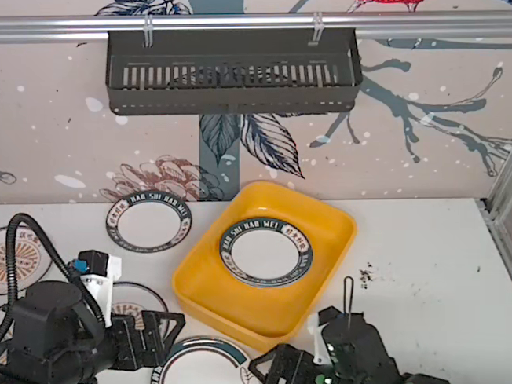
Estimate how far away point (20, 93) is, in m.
1.061
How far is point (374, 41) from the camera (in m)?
1.002
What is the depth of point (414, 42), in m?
1.001
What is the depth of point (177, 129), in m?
1.127
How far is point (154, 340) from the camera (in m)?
0.667
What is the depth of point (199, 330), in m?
1.027
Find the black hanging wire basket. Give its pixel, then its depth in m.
(315, 71), 0.952 m
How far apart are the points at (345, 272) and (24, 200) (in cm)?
69.5
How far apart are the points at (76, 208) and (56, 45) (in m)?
0.362
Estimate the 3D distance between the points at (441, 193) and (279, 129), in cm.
40.0
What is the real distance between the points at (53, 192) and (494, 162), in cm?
93.5
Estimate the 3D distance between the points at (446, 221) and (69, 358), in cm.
89.5
